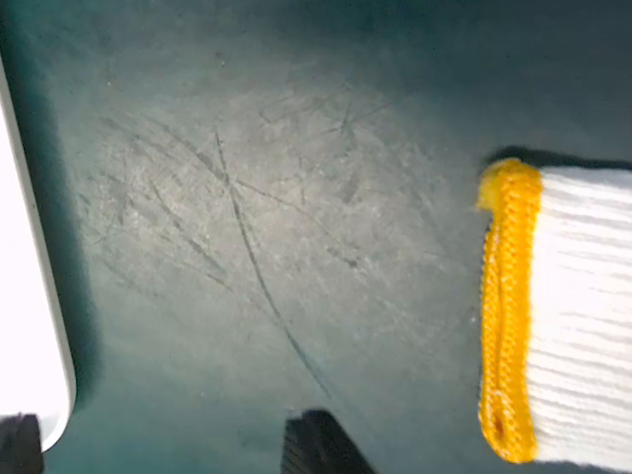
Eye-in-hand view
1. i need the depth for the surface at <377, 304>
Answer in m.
Approximately 0.187 meters.
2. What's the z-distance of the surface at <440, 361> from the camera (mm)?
Approximately 192 millimeters.
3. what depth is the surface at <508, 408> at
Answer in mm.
Approximately 181 millimeters.
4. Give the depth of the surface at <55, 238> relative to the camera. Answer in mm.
Approximately 193 millimeters.
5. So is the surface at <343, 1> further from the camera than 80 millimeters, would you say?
Yes.
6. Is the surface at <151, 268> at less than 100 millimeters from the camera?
No.
